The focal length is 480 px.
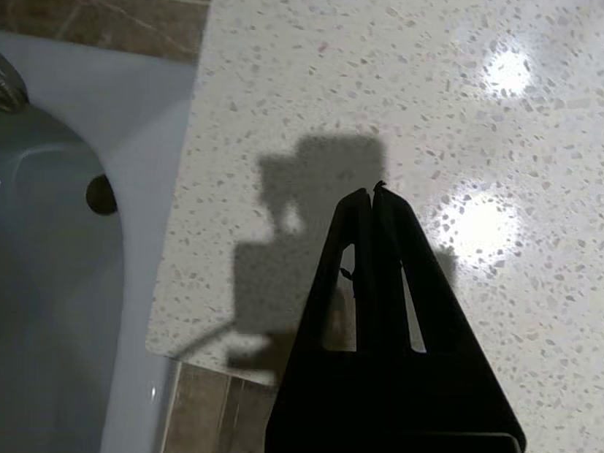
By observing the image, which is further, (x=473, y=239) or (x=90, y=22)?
(x=90, y=22)

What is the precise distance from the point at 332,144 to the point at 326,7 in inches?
3.13

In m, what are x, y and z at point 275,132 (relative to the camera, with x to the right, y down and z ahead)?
(-0.015, -0.055, 0.280)

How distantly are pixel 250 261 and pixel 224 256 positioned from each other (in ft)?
0.055

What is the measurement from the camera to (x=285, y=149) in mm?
279

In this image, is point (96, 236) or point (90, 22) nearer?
point (90, 22)

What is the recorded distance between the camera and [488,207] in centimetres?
25.0

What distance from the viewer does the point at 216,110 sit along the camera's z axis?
0.947 ft

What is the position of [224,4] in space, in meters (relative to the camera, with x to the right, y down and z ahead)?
(-0.046, -0.134, 0.289)

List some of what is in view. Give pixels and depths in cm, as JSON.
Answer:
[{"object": "table", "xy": [559, 179], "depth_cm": 24.1}]

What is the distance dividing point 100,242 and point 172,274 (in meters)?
0.794

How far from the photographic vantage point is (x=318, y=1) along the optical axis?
0.276 m

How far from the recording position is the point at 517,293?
24.5 cm

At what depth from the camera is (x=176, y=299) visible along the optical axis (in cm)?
29.5

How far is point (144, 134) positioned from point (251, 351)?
13.76 inches

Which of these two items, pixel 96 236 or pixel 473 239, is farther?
pixel 96 236

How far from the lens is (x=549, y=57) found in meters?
0.243

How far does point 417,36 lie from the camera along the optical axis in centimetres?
26.1
